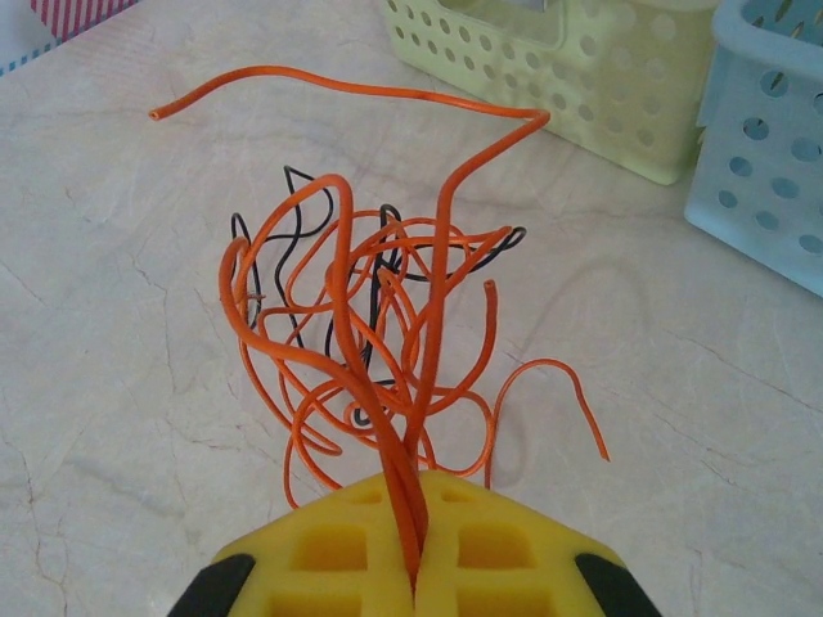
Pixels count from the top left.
Question: Robot, is the light-green perforated plastic basket at (615,67) under 5.1 inches from your finger tips?
Answer: No.

Question: What horizontal-and-vertical displacement aligns the gripper with the blue basket at (755,198)?
Answer: Right 4.5 inches, up 1.3 inches.

Question: How far forward must the end effector still travel before its fingertips come level with the blue basket at (755,198)?
Answer: 3.8 inches.

